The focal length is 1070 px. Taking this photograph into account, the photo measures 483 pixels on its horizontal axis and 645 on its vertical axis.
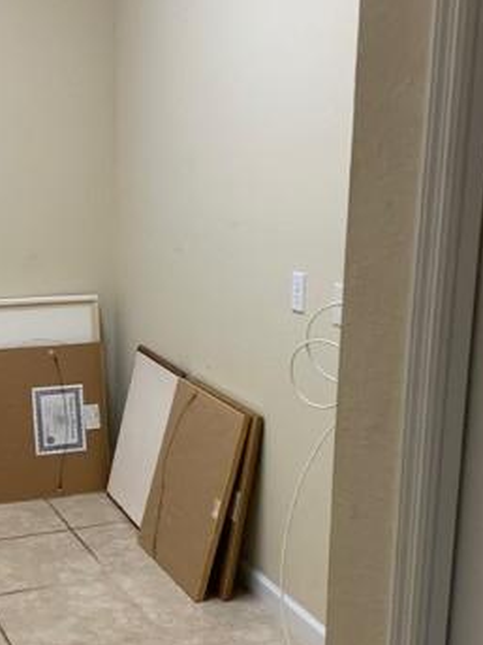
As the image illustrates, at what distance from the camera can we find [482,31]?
4.47 feet

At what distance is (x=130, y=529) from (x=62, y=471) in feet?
1.59

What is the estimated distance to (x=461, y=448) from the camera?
147cm

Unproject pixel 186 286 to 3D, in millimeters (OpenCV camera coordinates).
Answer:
(-199, -128, 3867)

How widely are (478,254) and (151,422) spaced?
2754 mm

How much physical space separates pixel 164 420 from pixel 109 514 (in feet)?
1.68

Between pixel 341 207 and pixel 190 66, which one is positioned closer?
pixel 341 207

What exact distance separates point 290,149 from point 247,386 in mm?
803

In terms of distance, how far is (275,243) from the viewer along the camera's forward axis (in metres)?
3.24

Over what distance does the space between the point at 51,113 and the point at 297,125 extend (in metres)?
1.57

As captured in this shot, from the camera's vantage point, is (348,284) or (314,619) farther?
(314,619)

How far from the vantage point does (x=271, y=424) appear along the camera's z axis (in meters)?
3.36

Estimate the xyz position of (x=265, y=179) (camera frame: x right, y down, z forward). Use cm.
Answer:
(7, -43, 326)

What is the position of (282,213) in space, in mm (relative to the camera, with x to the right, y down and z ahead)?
(118, -318, 3183)

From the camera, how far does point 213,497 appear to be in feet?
11.4

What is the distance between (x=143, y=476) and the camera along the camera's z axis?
405 centimetres

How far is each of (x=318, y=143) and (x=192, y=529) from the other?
4.47 ft

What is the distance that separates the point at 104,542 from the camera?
12.8ft

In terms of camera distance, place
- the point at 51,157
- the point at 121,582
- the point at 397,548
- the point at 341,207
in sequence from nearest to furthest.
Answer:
1. the point at 397,548
2. the point at 341,207
3. the point at 121,582
4. the point at 51,157

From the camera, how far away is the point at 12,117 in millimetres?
4245

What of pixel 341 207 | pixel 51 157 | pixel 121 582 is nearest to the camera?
pixel 341 207

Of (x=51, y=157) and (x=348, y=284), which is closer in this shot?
(x=348, y=284)

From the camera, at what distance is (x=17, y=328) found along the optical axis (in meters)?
4.34
